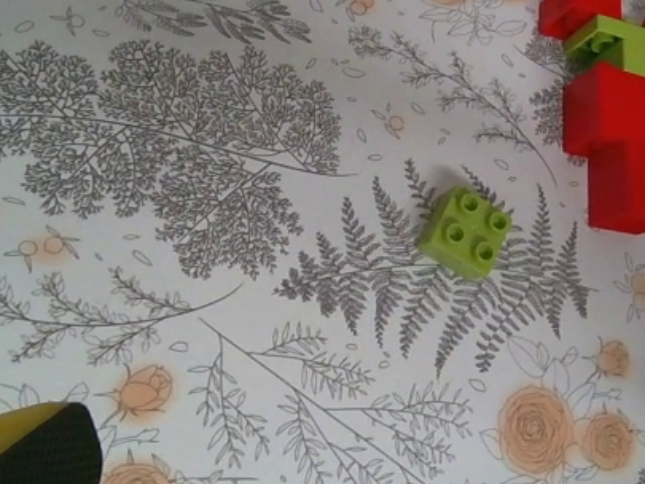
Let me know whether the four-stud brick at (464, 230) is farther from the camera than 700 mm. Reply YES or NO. NO
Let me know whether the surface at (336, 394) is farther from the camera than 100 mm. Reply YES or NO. YES
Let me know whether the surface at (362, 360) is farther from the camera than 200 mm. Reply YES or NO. YES
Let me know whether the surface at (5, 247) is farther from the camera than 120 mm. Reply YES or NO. YES
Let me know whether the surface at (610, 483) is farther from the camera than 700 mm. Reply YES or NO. NO
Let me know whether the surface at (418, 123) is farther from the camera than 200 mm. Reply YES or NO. YES
